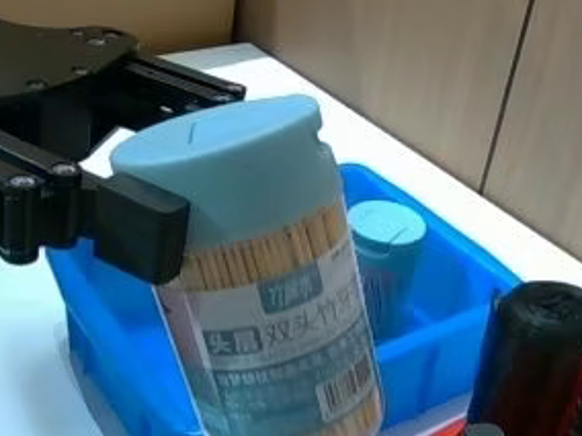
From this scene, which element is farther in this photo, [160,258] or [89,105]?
[89,105]

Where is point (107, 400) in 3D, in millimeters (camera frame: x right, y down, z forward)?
(-105, 104, 461)

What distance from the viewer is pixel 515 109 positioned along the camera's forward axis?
2.171ft

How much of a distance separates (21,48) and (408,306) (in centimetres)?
36.7

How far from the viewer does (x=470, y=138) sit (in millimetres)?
710

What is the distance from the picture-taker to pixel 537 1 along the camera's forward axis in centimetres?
61.8

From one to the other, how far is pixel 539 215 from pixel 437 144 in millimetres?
123

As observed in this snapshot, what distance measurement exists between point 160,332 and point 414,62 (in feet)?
1.213

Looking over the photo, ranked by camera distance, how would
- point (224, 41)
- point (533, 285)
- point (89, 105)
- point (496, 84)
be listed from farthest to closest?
point (224, 41) > point (496, 84) > point (533, 285) > point (89, 105)

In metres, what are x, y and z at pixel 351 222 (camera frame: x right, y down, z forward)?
(0.037, 0.002, 0.497)

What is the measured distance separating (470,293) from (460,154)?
0.239 metres

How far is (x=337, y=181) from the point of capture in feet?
0.595

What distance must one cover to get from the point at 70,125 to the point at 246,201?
67 millimetres

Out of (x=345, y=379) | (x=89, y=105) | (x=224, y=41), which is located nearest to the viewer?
(x=345, y=379)

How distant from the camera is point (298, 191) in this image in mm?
170

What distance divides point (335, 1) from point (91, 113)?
24.85 inches

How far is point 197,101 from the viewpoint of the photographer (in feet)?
0.721

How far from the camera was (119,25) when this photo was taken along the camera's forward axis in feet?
2.855

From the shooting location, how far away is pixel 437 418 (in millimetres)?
480

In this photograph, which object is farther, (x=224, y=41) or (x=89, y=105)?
(x=224, y=41)

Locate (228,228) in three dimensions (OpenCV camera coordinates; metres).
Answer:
(-0.013, 0.002, 0.167)

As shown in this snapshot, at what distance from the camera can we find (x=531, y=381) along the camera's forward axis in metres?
0.311

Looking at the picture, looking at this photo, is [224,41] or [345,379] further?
[224,41]
